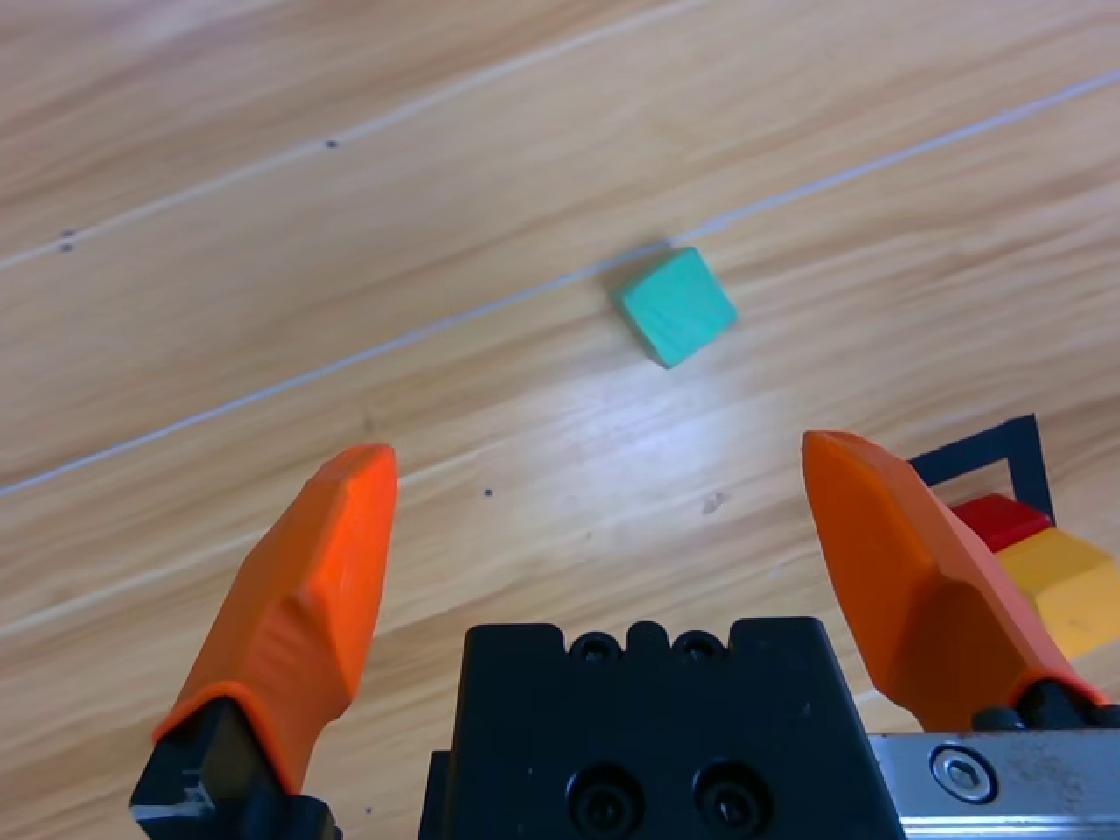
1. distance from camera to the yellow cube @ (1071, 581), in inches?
about 12.1 in
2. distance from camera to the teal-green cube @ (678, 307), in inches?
about 12.1 in
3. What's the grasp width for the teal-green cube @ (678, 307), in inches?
about 1.6 in
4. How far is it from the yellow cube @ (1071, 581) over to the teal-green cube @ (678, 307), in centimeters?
about 21.6 cm
